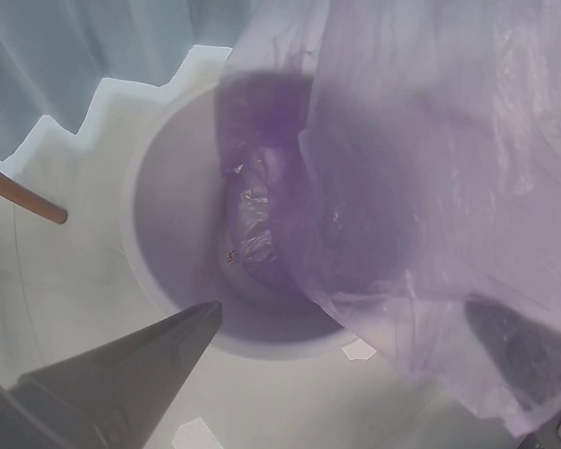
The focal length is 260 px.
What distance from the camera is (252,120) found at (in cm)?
23.5

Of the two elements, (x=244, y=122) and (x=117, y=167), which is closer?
(x=244, y=122)

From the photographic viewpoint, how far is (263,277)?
365mm

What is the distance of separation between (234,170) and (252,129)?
0.067 metres

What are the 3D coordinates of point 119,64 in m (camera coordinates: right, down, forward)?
(-0.335, -0.292, 0.429)

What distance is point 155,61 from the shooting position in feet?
1.356

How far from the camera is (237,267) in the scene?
0.387 meters

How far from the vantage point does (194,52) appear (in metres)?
0.486

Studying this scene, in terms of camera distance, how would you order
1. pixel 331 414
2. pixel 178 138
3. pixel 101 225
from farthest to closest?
pixel 101 225, pixel 331 414, pixel 178 138

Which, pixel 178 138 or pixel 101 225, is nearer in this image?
pixel 178 138

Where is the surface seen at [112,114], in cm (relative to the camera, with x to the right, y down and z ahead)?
(-34.5, -20.1, 46.4)

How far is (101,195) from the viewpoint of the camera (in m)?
0.424

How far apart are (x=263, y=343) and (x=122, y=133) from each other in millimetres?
479

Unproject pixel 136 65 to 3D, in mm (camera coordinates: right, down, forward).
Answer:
(-291, -285, 426)

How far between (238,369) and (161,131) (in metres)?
0.319

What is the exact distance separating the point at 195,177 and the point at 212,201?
60 millimetres

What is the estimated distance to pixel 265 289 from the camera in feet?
1.233

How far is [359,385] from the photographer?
0.347m

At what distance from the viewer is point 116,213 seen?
41.8 cm

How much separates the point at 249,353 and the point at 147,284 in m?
0.071

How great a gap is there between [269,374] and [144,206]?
0.288 m

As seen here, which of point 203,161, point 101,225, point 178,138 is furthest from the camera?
point 101,225

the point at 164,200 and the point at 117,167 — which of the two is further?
the point at 117,167
